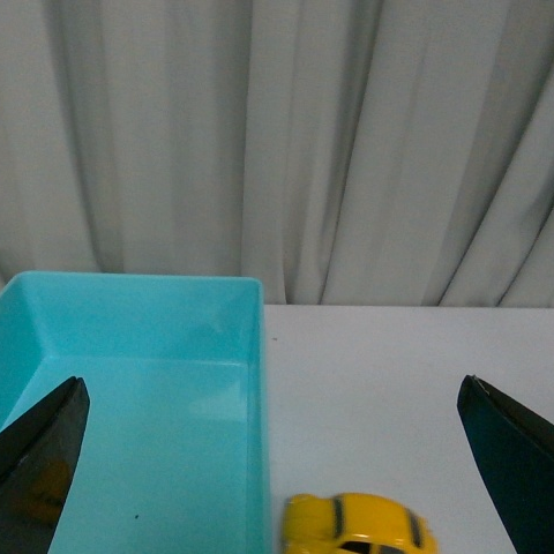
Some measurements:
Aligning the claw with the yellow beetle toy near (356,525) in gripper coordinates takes 7.6 cm to the right and 21.5 cm down.
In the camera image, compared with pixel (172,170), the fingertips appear lower.
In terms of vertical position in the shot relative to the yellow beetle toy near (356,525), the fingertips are further up.
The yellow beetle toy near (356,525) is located 24.9 cm from the end effector's fingertips.
